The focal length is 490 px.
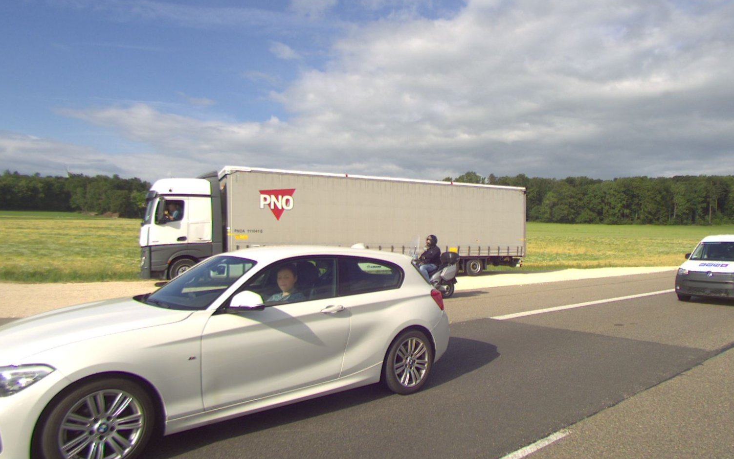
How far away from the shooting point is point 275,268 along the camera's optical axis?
4.01m

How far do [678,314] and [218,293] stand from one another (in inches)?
385

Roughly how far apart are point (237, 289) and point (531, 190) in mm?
20647

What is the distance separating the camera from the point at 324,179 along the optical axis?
18.8 meters

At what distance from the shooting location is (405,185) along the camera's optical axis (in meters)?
20.2

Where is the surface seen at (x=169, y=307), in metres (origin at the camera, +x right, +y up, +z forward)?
(-1.48, -0.56, 3.69)

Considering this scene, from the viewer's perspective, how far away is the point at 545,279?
19.5m

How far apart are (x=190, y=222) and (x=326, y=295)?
13.8 meters

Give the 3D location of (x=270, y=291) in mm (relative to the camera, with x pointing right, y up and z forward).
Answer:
(-758, -470, 3848)

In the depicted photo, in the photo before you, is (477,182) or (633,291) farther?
(477,182)

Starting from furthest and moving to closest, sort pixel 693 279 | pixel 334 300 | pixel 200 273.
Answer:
pixel 693 279
pixel 200 273
pixel 334 300

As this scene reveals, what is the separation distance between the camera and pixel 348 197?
1918 centimetres

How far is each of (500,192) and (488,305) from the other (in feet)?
39.1

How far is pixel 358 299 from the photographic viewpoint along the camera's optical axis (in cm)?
440

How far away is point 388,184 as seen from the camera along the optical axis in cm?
1992

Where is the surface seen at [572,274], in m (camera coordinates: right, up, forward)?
(9.53, -2.02, 22.13)

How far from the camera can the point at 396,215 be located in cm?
2002

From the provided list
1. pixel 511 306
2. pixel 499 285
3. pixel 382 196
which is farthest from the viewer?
pixel 382 196

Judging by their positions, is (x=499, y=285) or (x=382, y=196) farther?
(x=382, y=196)

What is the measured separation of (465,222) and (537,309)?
11.0 metres

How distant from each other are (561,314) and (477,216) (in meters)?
12.0

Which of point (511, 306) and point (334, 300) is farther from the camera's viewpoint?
point (511, 306)

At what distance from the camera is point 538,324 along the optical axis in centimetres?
874
